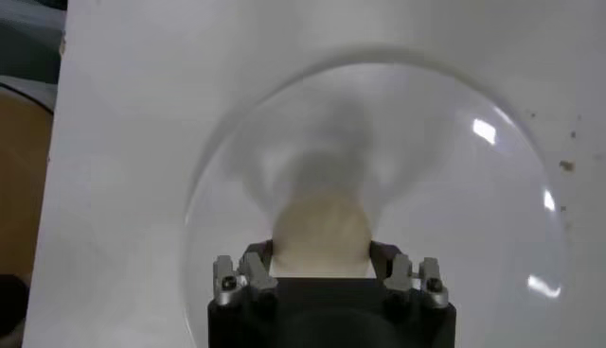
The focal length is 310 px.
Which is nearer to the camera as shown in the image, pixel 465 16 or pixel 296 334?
pixel 296 334

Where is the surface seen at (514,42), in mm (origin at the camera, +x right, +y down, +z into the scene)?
(186, -121, 278)

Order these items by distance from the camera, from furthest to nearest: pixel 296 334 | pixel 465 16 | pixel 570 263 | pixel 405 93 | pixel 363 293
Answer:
pixel 570 263
pixel 465 16
pixel 405 93
pixel 363 293
pixel 296 334

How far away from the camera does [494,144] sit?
259mm

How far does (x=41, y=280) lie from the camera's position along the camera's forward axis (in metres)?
0.254

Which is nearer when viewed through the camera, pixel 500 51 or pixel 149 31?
pixel 149 31

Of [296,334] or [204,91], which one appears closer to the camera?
[296,334]

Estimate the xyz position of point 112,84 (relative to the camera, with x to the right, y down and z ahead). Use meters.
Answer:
(-0.157, -0.075, 0.251)

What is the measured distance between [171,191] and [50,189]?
9.5 centimetres

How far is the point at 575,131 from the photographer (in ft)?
0.947

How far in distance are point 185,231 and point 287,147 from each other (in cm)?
10.3

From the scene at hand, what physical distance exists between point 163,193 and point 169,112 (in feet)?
0.220

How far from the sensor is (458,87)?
0.807 ft

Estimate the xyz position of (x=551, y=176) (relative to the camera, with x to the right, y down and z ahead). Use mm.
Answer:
(227, -1, 289)

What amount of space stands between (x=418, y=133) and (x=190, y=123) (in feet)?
0.623

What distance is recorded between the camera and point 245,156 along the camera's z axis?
244mm

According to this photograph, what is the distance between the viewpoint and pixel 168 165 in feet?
0.846

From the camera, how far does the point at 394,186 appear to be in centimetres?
26.9

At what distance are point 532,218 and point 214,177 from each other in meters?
0.268

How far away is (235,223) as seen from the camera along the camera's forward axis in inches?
9.99

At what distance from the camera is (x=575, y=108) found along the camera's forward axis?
0.287 metres

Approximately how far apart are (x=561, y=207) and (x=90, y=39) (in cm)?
43.7

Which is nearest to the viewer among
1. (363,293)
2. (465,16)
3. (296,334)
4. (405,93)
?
(296,334)
